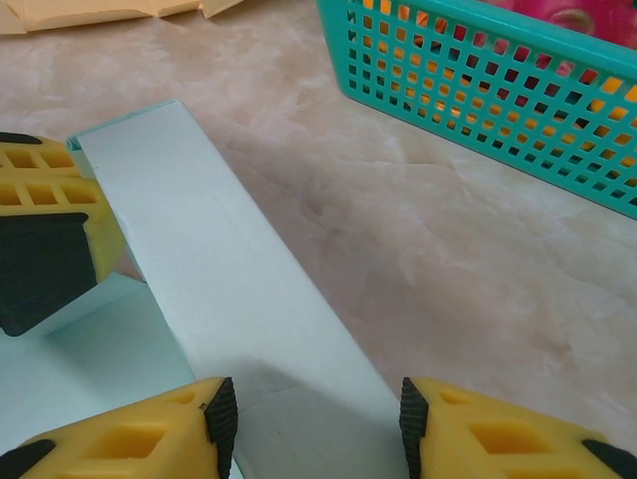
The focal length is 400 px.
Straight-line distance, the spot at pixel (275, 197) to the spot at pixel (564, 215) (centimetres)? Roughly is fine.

Straight line: 18 cm.

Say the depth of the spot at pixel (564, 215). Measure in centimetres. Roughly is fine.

Depth: 25 cm.

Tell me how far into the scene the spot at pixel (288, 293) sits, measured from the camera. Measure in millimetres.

It's about 113 mm away.

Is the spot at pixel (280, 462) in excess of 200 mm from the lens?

no

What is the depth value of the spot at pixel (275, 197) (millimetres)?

The camera is 255 mm from the spot at pixel (275, 197).

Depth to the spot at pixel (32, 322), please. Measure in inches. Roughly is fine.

The camera is 6 in from the spot at pixel (32, 322).

